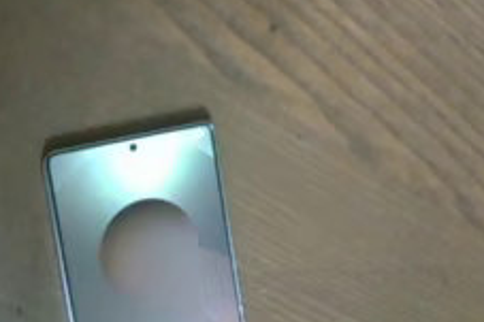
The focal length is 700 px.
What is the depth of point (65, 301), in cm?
29.5
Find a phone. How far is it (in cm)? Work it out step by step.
Position in the image: (135, 184)
Endpoints: (69, 321), (240, 295)
Size in the image = √((240 - 69)² + (321 - 295)²) = 173 px
Actual size ≈ 7.8 cm
Distance = focal length × actual size / size in the image = 700 × 7.8 / 173 = 31.6 cm
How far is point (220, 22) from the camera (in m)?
0.33
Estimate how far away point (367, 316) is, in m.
0.36
